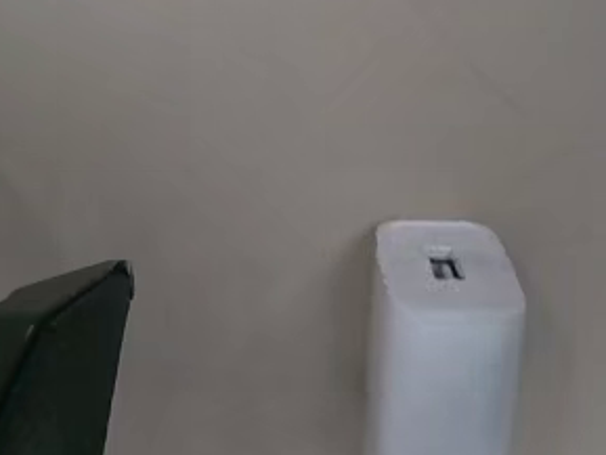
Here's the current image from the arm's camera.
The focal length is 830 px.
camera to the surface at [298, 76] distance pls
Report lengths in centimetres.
About 11.9 centimetres.
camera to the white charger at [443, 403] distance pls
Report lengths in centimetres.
About 11.1 centimetres.
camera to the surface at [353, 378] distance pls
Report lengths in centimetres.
About 13.6 centimetres.
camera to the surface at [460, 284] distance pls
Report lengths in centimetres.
About 11.1 centimetres.
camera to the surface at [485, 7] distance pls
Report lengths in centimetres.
About 11.5 centimetres.
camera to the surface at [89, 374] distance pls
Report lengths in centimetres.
About 8.8 centimetres.
